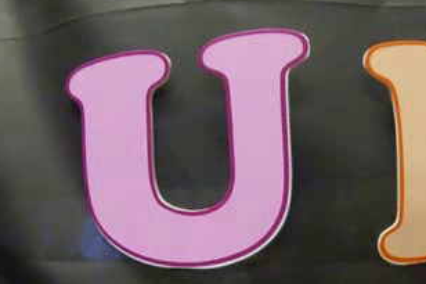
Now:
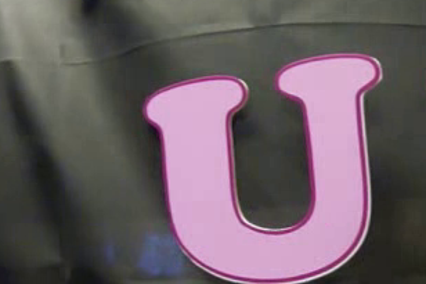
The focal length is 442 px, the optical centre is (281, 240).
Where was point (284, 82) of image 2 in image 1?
[208, 57]
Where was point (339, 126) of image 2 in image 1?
[262, 103]
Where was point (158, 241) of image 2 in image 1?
[76, 221]
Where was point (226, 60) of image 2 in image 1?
[154, 35]
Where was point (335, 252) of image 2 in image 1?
[254, 235]
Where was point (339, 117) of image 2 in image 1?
[263, 93]
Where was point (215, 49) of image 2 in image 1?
[144, 24]
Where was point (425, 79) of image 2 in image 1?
[358, 58]
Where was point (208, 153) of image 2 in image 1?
[127, 129]
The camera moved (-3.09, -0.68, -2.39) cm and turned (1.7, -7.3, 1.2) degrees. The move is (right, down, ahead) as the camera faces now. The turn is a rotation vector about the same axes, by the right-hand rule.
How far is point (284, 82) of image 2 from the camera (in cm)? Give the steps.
Match in image 1: (208, 57)
Lens distortion: too large to triangulate
Depth ≈ 53.7 cm
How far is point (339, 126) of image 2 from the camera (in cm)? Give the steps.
Match in image 1: (262, 103)
Lens distortion: too large to triangulate
Depth ≈ 52.8 cm
